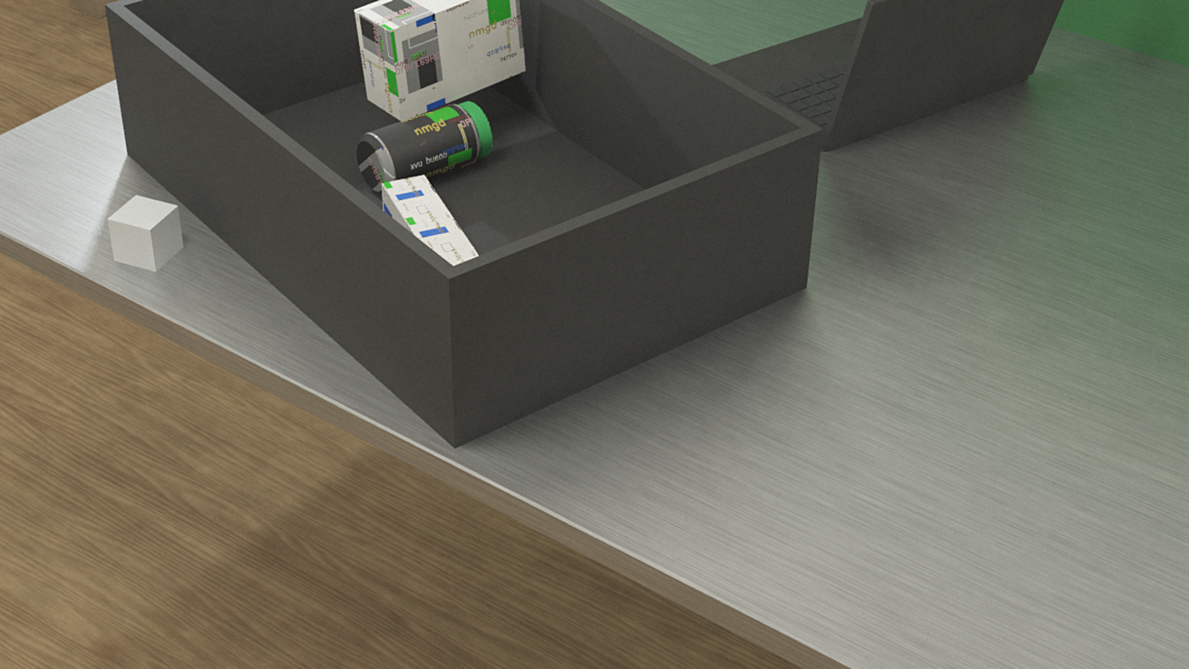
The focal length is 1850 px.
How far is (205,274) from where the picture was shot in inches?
68.55

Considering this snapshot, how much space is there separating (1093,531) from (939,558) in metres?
0.131

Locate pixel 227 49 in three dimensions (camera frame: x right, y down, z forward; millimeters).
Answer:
(-381, -295, 1918)

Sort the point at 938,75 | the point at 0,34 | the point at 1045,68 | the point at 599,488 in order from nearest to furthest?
the point at 599,488 → the point at 938,75 → the point at 1045,68 → the point at 0,34

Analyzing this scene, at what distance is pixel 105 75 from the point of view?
3.604m

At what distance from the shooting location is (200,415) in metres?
2.745

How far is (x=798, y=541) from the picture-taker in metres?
1.453

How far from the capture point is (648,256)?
157.6cm

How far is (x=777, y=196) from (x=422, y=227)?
0.339 metres

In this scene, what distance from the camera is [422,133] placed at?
1839 millimetres

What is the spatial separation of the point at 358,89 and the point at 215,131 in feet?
1.146

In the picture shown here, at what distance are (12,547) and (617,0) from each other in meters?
1.103

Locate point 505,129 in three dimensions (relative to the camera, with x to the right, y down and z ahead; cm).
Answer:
(-9.4, -21.8, 197.0)

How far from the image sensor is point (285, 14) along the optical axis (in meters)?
1.943

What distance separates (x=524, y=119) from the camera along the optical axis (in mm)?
1988

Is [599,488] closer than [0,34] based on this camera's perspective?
Yes

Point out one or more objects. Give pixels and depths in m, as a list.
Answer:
- laptop [899,63]: 1.905 m
- box [436,50]: 1.841 m

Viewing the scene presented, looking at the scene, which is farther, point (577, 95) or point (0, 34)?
point (0, 34)
